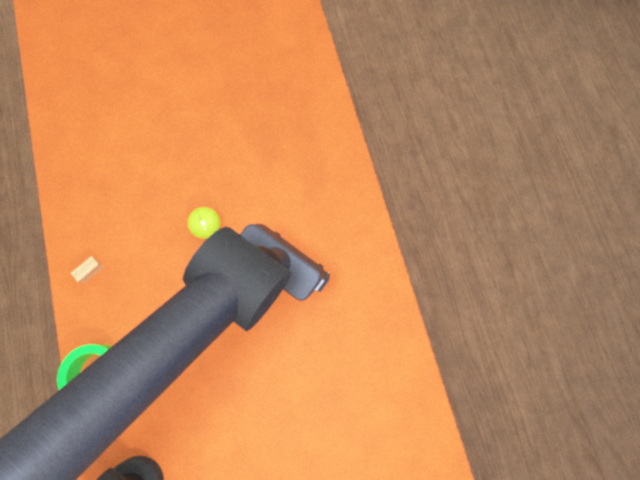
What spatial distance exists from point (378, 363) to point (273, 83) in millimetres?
631

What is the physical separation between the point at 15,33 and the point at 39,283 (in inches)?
42.66

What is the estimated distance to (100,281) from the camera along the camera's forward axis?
853 millimetres

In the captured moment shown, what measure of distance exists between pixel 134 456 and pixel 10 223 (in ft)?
4.202

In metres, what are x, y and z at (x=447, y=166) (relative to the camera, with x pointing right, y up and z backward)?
(0.503, 0.290, -1.722)

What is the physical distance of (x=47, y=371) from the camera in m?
1.517

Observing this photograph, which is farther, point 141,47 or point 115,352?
point 141,47

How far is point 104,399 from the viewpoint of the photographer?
30.4 centimetres

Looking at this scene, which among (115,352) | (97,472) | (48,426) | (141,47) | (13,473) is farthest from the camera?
(141,47)

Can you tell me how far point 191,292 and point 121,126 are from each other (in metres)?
0.697

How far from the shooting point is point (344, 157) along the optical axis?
922 millimetres

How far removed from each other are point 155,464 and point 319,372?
1.073ft

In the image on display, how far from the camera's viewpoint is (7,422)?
1477 millimetres

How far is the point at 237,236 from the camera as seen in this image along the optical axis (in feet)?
1.389

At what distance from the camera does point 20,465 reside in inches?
10.48

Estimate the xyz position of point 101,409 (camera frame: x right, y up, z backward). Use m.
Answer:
(-0.151, -0.117, -0.301)

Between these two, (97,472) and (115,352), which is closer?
(115,352)

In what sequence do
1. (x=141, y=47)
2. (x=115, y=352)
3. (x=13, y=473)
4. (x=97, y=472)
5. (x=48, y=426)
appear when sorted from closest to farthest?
(x=13, y=473) < (x=48, y=426) < (x=115, y=352) < (x=97, y=472) < (x=141, y=47)

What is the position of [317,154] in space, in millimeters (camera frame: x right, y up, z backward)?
(-5, 181, -923)

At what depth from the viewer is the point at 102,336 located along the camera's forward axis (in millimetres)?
828

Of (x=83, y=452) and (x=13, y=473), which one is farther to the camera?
(x=83, y=452)

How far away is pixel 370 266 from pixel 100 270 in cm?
53.2

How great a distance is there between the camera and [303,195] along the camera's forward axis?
90.1 cm
